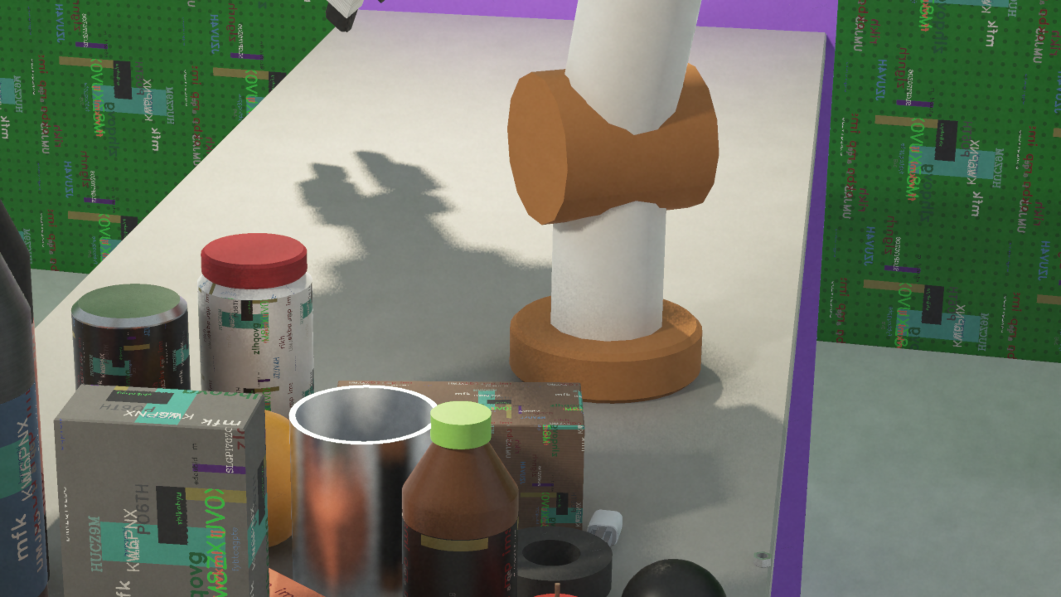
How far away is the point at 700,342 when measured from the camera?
1.519m

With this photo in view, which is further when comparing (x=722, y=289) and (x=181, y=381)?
(x=722, y=289)

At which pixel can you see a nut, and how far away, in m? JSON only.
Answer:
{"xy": [762, 560], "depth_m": 1.266}

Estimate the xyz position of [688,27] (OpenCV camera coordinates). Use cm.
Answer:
(9.8, -16.8, 141.3)

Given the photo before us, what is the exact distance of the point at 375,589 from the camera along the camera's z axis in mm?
1194

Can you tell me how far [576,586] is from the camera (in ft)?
3.978

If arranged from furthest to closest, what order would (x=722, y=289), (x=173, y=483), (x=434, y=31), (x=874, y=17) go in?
(x=874, y=17) > (x=434, y=31) > (x=722, y=289) > (x=173, y=483)

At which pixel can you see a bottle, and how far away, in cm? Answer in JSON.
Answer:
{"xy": [460, 512], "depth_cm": 110.8}

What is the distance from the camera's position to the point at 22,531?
43.97 inches

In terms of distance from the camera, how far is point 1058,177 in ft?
11.807

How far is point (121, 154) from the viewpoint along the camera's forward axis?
393.9 centimetres

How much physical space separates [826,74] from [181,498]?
1.602 meters

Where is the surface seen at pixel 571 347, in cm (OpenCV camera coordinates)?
(2.7, 3.2, 148.6)

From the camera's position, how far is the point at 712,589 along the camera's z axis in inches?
44.82

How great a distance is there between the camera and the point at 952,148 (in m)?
3.620

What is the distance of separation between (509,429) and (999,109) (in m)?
2.457

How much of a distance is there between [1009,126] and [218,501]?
274.9cm

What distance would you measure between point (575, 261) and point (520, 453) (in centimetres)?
24.1

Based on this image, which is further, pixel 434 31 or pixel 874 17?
pixel 874 17
